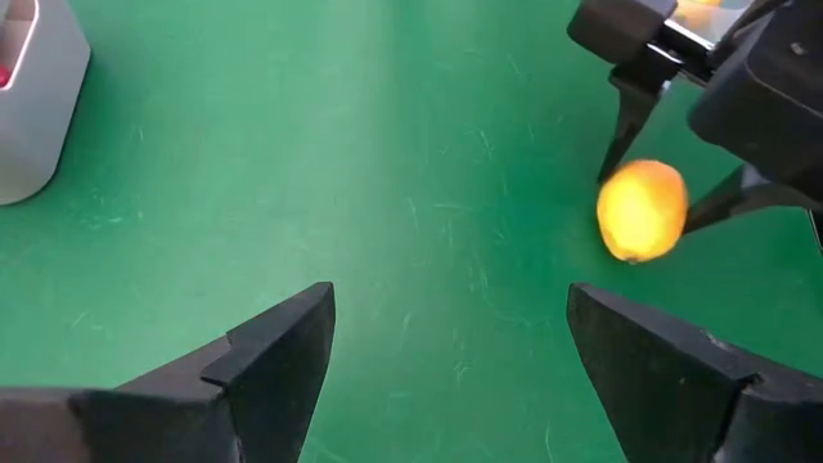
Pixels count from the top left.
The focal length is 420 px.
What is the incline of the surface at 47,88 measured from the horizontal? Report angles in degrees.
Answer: approx. 85 deg
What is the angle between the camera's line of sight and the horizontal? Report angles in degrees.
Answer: approx. 67 deg
